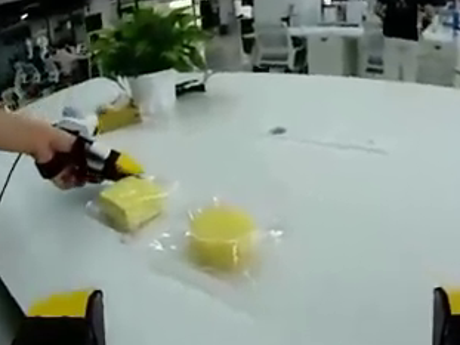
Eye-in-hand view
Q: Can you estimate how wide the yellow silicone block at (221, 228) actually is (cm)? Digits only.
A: 7.7
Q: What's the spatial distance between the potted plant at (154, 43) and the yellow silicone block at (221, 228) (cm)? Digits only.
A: 67.2
